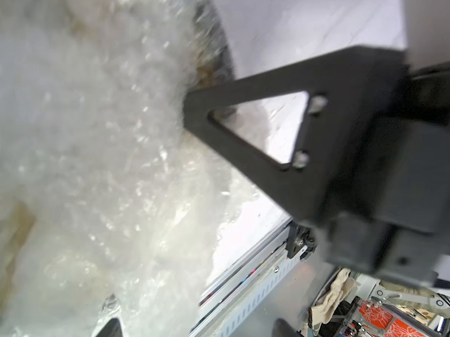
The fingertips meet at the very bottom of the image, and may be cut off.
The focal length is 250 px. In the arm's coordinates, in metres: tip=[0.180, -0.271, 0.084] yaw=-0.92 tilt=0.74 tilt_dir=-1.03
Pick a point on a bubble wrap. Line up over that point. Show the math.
Bubble wrap: at (35, 66)
Where the gripper would land: (121, 240)
Gap right in the picture ≈ -0.018 m
Gap up in the picture ≈ 0.083 m
Picture right, in the arm's axes = (cos(yaw), sin(yaw)) = (cos(-0.92), sin(-0.92)) = (0.606, -0.796)
Picture up, in the arm's axes = (-sin(yaw), cos(yaw)) = (0.796, 0.606)
Move = gap right * picture right + gap up * picture up = -0.018 * (0.606, -0.796) + 0.083 * (0.796, 0.606) = (0.055, 0.065) m
Goal = tip + move = (0.180, -0.271) + (0.055, 0.065) = (0.235, -0.206) m
Length of the move = sqrt(0.055^2 + 0.065^2) = 0.085 m
Lined up before moving (within 0.02 m)? 0.085 >= 0.02, so no
